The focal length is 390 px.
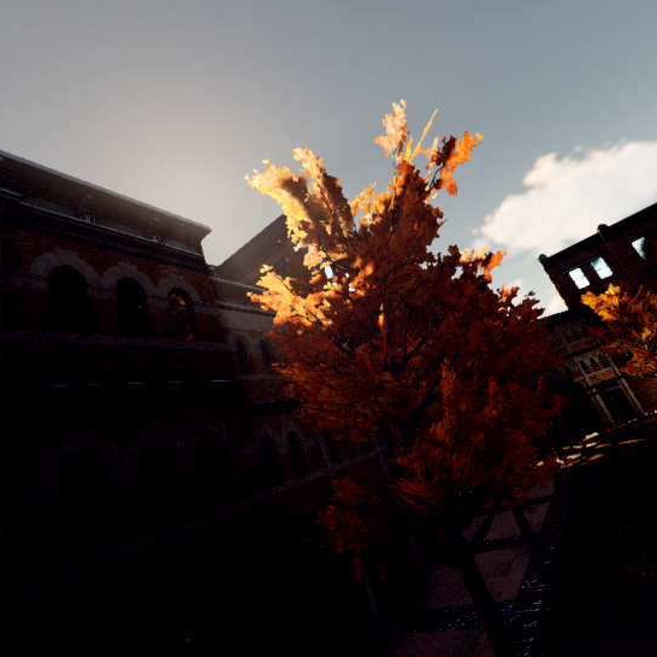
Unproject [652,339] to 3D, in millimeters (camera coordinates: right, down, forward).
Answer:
(25069, 829, 31116)

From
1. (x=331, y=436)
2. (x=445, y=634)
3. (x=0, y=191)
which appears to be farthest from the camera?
(x=331, y=436)

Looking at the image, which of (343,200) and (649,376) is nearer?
(343,200)

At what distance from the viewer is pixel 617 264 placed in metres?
34.2

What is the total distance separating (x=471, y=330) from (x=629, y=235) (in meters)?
36.4

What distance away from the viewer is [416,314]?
318 inches

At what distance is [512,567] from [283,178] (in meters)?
12.6

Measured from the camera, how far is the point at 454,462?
6720 millimetres

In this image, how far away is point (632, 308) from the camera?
30162 mm

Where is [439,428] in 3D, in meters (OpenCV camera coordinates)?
(1.80, 1.62, 6.43)

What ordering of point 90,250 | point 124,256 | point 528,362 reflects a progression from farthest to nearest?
1. point 528,362
2. point 124,256
3. point 90,250

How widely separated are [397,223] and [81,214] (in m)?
5.57

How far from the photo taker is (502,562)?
12428mm

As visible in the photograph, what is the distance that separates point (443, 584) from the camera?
12272 millimetres

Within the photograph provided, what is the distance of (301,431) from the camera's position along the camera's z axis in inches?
429

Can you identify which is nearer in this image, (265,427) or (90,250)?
(90,250)

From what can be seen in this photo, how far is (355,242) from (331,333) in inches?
68.7

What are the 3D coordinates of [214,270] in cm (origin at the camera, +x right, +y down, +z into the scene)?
(-591, -304, 1962)

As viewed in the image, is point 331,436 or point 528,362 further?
point 528,362

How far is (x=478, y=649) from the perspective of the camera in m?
8.39

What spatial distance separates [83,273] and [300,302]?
347 centimetres

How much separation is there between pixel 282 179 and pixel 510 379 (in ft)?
60.2

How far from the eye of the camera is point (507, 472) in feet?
23.6
